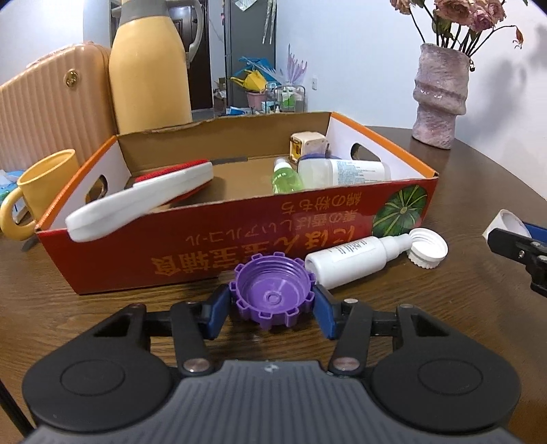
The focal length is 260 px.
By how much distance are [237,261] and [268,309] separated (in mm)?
46

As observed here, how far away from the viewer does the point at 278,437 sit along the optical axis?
0.119 ft

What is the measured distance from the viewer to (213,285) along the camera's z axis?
0.185m

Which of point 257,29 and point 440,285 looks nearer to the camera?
point 440,285

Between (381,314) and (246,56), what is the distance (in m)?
2.958

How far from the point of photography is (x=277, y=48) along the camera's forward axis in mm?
2259

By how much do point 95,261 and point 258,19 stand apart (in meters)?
2.997

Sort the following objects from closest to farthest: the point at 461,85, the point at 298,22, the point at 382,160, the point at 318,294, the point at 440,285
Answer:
the point at 318,294 → the point at 440,285 → the point at 382,160 → the point at 461,85 → the point at 298,22

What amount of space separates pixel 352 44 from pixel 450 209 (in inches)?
48.58

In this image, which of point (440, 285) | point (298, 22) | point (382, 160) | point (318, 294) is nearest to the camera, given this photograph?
point (318, 294)

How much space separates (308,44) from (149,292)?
2000 mm

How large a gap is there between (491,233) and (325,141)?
0.840ft

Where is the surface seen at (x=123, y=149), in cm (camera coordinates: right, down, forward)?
(-21.2, -11.2, 30.6)

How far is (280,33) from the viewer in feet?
6.869

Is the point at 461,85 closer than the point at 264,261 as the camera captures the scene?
No

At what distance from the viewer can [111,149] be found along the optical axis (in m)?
0.275

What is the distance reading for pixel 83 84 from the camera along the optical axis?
26.9cm

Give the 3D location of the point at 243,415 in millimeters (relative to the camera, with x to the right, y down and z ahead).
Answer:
(-6, 39, 42)

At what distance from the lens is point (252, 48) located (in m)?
2.293

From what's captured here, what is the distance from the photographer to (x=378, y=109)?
100.4 cm

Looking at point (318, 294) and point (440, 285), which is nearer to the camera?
point (318, 294)

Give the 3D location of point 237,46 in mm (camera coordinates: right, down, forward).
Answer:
(-387, -1969, 2248)

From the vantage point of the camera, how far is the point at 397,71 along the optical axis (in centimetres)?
81.1
